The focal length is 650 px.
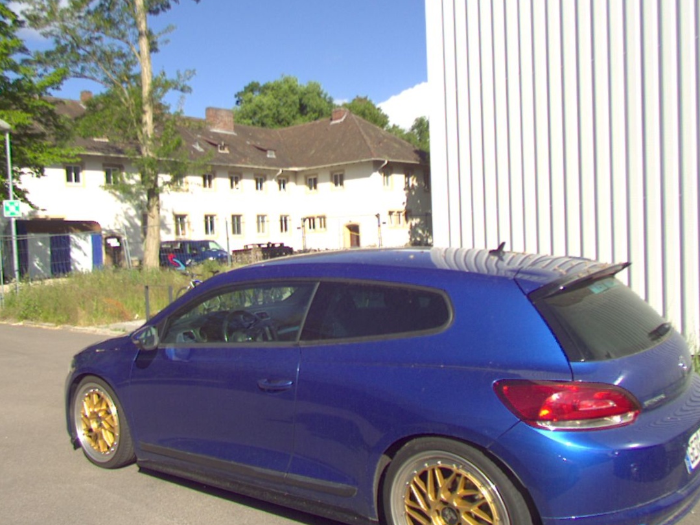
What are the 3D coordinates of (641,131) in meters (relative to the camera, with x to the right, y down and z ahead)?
(2.76, -1.23, 6.67)

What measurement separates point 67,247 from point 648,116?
24699 mm

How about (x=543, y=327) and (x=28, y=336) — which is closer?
(x=543, y=327)

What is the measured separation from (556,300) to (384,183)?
161ft

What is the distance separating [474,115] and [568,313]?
5457mm

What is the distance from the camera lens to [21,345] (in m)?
9.18

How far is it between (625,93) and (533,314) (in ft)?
16.1

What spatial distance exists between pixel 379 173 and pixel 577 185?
44217mm

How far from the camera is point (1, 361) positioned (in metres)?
7.81

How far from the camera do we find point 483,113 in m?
7.67

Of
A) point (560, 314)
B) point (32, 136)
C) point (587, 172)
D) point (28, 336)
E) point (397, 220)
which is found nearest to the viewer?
point (560, 314)

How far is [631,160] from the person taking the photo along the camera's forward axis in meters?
6.73

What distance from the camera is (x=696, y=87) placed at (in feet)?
21.0

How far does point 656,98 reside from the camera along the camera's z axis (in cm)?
660

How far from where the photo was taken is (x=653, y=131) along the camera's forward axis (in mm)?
6634

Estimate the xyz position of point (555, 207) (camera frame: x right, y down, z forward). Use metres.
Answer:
(2.13, -0.56, 7.18)

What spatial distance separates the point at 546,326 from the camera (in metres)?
2.58

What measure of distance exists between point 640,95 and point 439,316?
192 inches

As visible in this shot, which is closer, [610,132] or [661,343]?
[661,343]

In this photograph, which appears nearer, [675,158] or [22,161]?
[675,158]

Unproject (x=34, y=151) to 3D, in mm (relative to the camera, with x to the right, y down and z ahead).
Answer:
(-11623, -4011, 22634)

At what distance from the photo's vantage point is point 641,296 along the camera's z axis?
9.61 ft

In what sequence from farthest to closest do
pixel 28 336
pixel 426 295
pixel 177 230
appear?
pixel 177 230
pixel 28 336
pixel 426 295
